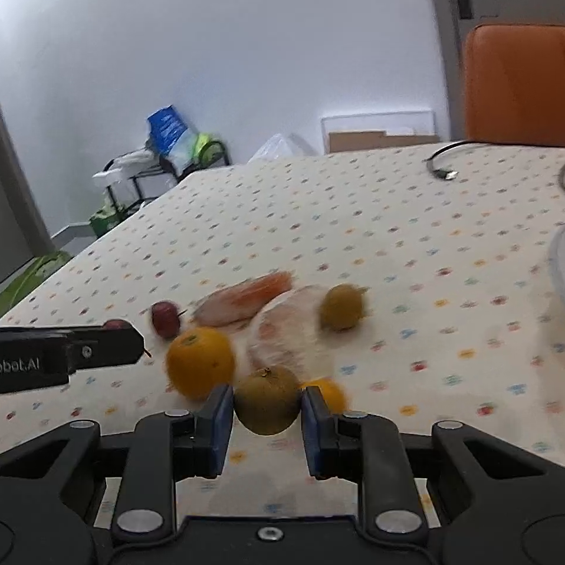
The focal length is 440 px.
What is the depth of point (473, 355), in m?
0.210
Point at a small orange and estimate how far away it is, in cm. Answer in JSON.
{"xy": [200, 356], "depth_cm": 21.9}
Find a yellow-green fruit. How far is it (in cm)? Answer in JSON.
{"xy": [341, 311], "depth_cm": 24.8}
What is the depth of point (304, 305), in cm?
26.3
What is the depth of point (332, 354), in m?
0.240
